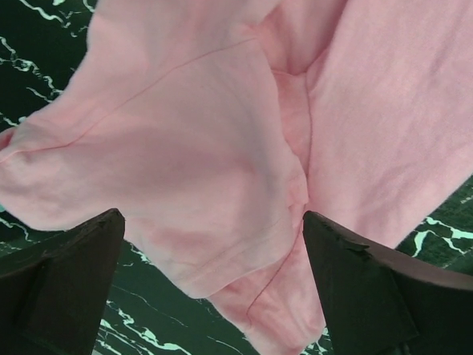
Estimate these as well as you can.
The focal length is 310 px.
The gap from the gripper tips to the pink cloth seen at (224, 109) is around 6.3 cm.
